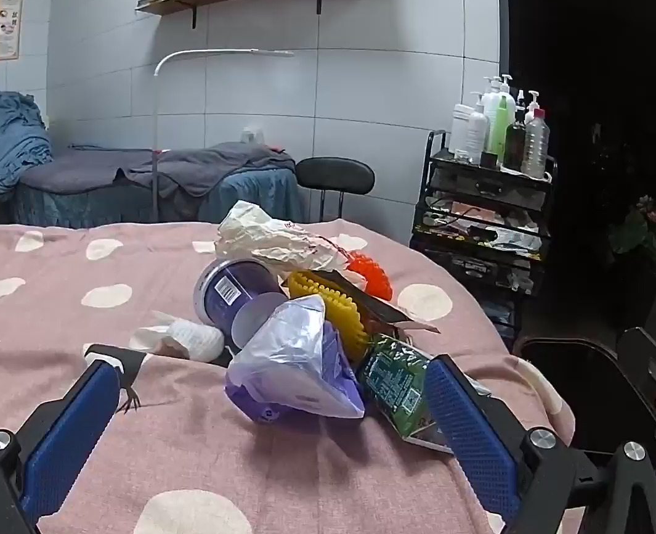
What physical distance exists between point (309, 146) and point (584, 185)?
92.94 inches

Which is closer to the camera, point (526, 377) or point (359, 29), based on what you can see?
point (526, 377)

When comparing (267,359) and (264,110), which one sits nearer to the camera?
(267,359)

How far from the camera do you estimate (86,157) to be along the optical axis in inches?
63.26

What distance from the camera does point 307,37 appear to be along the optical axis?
1.388 meters

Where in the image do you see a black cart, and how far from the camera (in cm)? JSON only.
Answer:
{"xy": [488, 209], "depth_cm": 86.7}

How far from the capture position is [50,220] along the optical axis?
4.196ft

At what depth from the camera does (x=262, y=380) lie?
7.87 inches

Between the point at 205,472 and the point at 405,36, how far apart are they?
1.504m

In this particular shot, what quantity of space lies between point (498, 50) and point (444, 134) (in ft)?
1.326

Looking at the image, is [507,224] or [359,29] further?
[359,29]

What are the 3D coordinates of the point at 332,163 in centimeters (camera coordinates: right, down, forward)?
(2.2, -40.6, 145.2)

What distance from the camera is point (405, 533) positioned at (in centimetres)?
16.2

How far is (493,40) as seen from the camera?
1.128 meters

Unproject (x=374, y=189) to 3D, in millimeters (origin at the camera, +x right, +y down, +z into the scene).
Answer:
(193, -312, 1521)

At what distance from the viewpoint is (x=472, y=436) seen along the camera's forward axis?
0.083 meters

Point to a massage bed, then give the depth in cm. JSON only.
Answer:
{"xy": [174, 185], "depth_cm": 100.4}

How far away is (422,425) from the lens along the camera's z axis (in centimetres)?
21.3

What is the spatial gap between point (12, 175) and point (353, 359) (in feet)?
6.298
